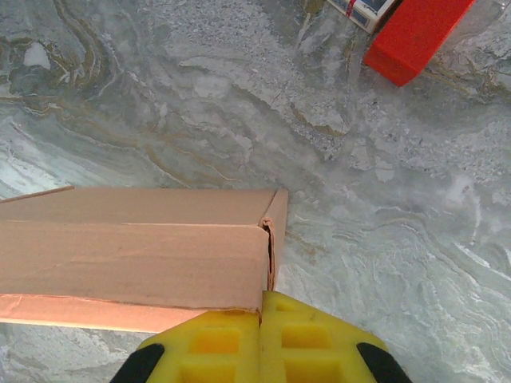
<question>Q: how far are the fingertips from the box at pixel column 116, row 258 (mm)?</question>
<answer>47 millimeters</answer>
